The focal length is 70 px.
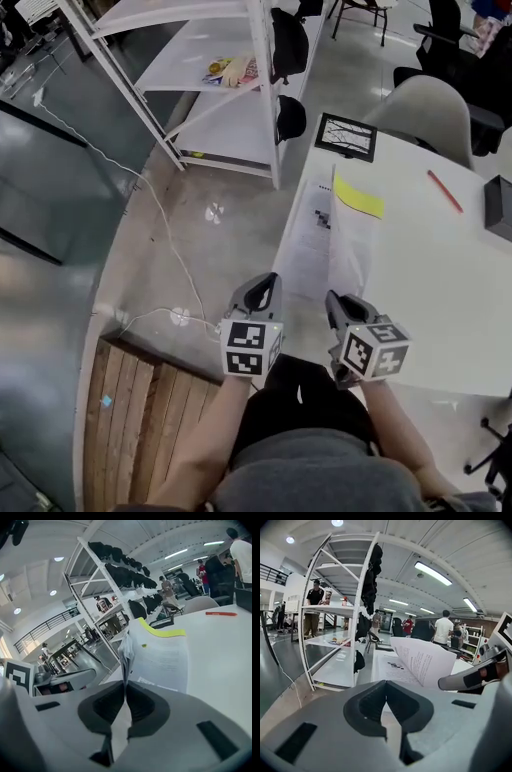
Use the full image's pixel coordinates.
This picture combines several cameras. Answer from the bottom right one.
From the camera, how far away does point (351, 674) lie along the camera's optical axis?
26.24 inches

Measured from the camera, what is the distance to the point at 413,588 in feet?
8.986

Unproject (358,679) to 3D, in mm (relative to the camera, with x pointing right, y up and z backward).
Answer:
(-440, -531, -1083)

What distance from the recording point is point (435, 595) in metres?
2.801

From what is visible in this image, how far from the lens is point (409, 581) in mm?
2355

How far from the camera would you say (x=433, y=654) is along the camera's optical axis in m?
0.151

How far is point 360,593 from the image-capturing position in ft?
1.627

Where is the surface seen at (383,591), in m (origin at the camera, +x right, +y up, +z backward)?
(-0.141, 3.036, -3.577)

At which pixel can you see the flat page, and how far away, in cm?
(397, 673), 22.4 cm

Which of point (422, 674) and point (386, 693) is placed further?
point (422, 674)

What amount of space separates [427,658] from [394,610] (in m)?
4.981

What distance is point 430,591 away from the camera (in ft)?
8.475

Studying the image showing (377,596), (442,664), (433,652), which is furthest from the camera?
(377,596)

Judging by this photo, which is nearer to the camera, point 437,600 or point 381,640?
point 381,640

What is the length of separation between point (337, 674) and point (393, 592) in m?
4.317

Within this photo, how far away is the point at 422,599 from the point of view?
11.487ft

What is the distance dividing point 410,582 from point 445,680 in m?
3.601

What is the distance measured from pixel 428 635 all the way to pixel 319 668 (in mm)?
1812
